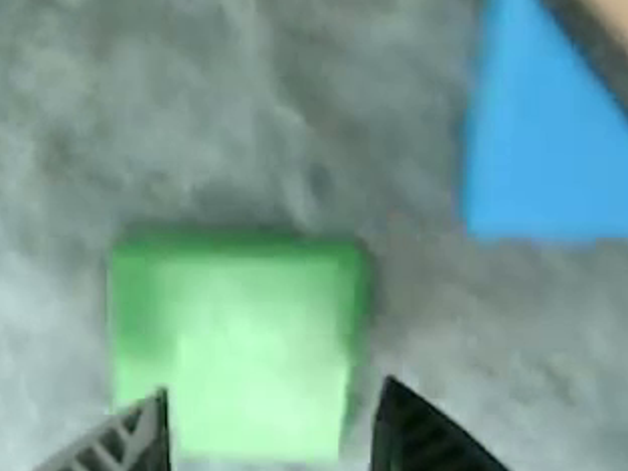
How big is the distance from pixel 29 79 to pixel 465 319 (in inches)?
2.98

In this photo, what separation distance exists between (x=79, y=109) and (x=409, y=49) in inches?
1.79

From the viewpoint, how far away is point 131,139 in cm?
12.7

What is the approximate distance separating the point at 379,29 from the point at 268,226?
0.032 m

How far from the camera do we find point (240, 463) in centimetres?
15.4

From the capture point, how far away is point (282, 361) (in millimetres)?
138

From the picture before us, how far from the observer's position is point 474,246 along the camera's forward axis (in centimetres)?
14.1

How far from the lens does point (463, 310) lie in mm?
146

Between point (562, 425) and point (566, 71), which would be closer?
point (566, 71)

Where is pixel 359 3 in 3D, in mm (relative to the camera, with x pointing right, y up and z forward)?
(6, 30, 122)

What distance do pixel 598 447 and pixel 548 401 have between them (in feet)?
0.051

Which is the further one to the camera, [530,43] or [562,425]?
[562,425]

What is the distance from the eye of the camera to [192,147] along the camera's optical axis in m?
0.128

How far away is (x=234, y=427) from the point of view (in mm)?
142

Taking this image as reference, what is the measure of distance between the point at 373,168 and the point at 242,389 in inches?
1.54

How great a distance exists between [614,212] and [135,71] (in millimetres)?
69

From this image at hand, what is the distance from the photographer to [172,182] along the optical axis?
131mm

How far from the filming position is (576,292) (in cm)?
14.8

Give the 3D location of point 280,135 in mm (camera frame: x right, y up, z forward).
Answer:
(-5, 14, 129)

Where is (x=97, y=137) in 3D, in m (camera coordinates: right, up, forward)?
(-0.030, 0.014, 0.126)
